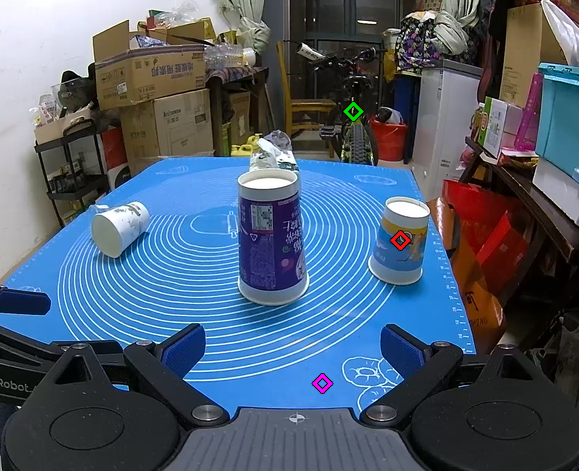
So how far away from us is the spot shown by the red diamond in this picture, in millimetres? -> 301mm
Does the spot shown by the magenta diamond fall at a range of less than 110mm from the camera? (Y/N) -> N
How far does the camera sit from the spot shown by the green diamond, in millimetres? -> 1198mm
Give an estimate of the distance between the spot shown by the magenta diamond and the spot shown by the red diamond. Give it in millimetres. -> 170mm
